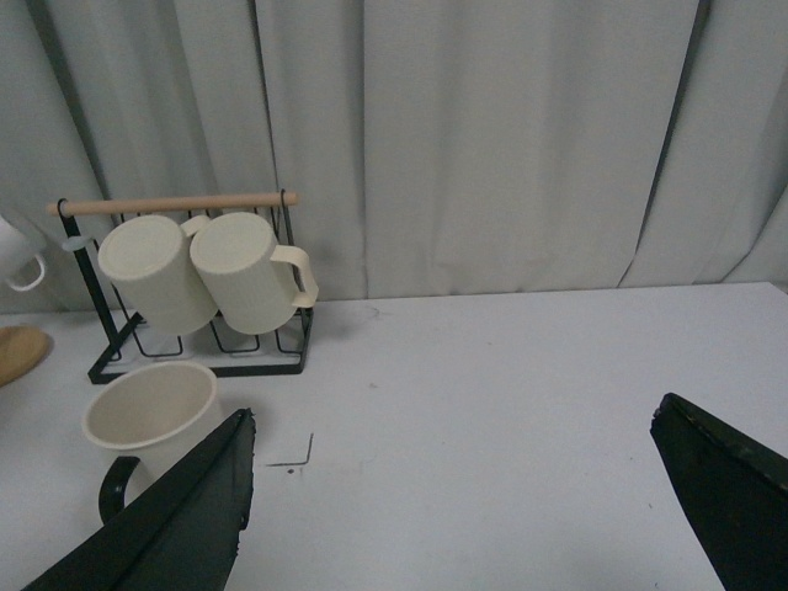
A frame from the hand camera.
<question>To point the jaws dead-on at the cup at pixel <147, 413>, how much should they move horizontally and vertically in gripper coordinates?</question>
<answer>You'd move 216 millimeters to the left and 215 millimeters down.</answer>
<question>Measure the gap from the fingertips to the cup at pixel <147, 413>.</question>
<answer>My estimate: 381 millimeters.</answer>
